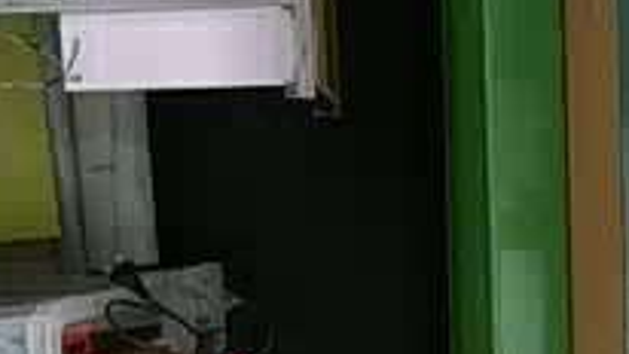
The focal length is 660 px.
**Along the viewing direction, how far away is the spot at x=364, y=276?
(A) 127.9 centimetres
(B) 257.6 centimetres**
A

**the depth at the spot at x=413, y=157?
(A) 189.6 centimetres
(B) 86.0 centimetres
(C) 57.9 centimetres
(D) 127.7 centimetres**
D

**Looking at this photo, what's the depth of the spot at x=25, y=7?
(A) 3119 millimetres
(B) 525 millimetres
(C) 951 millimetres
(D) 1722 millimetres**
C

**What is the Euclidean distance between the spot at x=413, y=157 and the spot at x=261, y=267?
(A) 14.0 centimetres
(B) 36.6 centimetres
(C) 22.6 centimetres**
B

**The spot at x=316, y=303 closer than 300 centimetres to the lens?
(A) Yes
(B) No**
A

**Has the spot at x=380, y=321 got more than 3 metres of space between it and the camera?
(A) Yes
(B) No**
B

